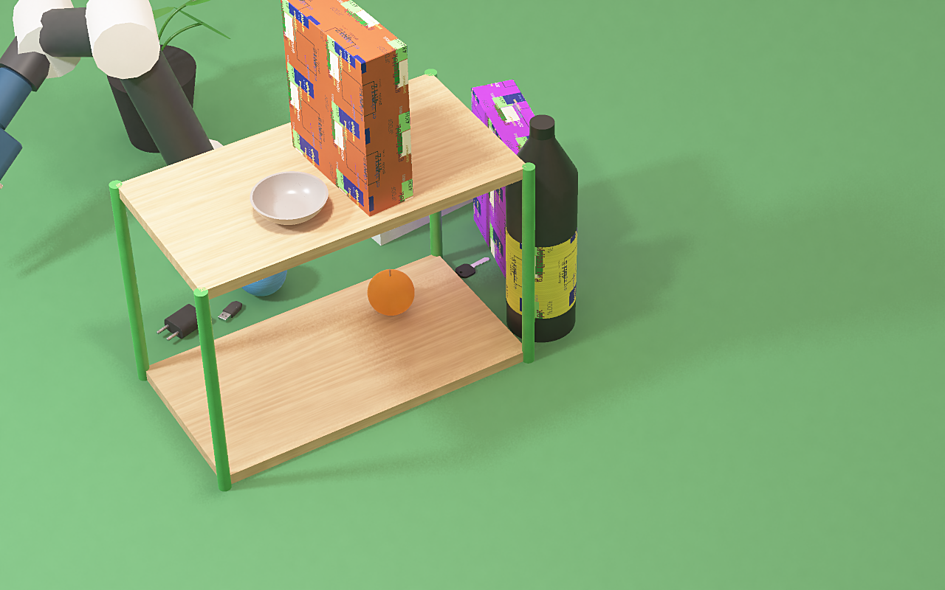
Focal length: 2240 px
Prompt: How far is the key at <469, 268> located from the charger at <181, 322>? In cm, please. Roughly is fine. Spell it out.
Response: Thirty-eight centimetres.

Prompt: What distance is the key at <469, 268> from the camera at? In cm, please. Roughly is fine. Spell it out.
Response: Two hundred ninety-two centimetres.

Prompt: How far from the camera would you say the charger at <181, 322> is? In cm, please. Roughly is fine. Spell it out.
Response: Two hundred eighty-two centimetres.

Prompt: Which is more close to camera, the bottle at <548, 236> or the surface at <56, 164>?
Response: The bottle at <548, 236>.

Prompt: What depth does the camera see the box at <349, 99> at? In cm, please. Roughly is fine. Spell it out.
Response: Two hundred forty-five centimetres.

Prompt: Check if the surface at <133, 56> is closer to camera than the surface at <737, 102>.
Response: Yes.

